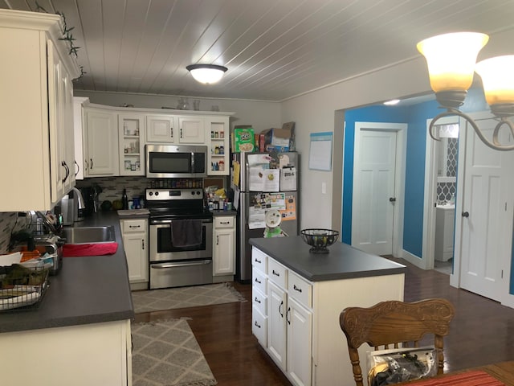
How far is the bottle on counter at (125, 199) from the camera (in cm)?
533.6
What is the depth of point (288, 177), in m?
5.258
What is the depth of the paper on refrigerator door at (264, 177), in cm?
513.3
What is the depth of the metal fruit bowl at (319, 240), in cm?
295.0
